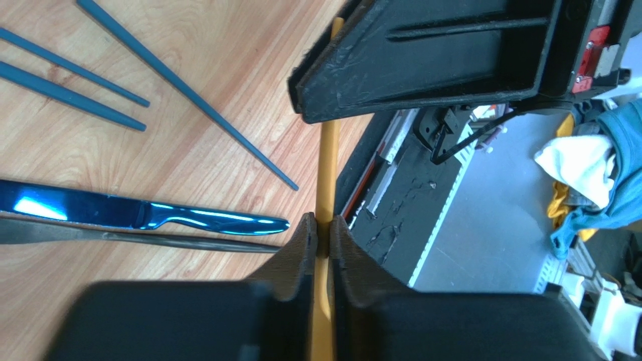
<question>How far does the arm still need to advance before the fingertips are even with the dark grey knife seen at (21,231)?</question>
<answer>~12mm</answer>
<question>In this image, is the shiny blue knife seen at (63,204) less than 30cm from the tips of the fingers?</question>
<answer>yes</answer>
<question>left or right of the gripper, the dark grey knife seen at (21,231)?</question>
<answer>left</answer>
